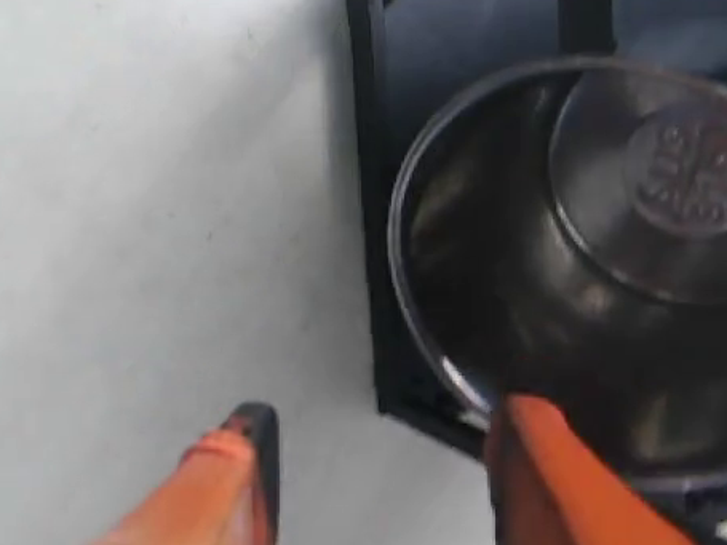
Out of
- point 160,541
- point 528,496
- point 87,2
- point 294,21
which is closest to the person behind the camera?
point 160,541

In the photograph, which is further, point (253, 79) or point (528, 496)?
point (253, 79)

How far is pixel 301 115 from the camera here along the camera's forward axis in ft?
1.21

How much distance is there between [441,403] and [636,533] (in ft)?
0.94

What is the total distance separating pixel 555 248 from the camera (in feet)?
0.70

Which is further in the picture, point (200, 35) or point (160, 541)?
point (200, 35)

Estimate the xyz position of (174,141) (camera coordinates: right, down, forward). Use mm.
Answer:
(-82, -57, 345)

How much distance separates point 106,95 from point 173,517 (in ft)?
0.92

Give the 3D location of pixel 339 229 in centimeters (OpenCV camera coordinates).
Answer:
(-1.2, -2.1, 38.0)

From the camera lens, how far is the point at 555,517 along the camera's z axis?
89mm

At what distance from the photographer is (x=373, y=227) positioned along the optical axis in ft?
1.24

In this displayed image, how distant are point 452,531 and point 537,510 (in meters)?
0.34

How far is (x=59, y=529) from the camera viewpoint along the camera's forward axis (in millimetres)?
336

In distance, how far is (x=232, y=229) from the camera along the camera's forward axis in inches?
14.09

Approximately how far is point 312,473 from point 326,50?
0.662ft

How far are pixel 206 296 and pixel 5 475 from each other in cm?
10.5

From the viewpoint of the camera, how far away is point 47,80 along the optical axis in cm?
32.2

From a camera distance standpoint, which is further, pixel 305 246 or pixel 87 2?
pixel 305 246

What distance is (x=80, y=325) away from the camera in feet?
1.10

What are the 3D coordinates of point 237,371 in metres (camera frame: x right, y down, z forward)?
(-0.057, 0.045, 0.363)

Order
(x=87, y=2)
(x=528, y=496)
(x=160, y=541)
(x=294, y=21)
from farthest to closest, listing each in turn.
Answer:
(x=294, y=21) → (x=87, y=2) → (x=528, y=496) → (x=160, y=541)

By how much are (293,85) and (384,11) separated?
0.182 feet

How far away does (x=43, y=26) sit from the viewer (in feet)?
1.05
